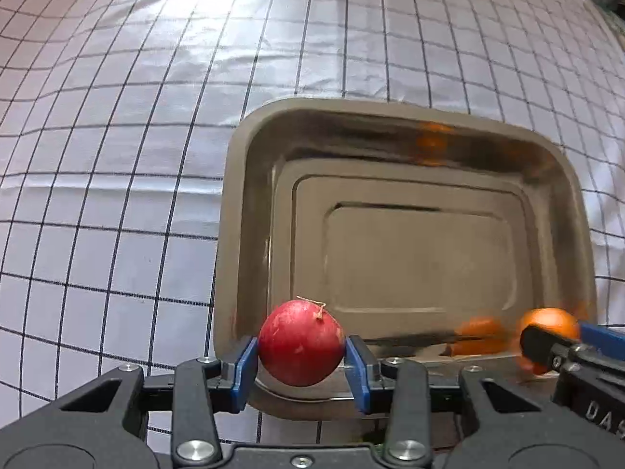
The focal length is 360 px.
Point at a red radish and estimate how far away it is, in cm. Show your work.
Location: (301, 342)
Edges: (274, 309), (325, 377)
Size in pixels = sqrt((325 - 274)^2 + (377 - 309)^2) = 85 px
Physical size ≈ 3.6 cm
Depth = focal length * physical size / size in pixels = 360 * 3.6 / 85 = 15.2 cm
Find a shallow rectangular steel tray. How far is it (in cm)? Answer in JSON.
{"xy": [411, 218], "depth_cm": 23.3}
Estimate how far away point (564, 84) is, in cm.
28.5
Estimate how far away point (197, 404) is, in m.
0.08
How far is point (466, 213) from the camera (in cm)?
23.8
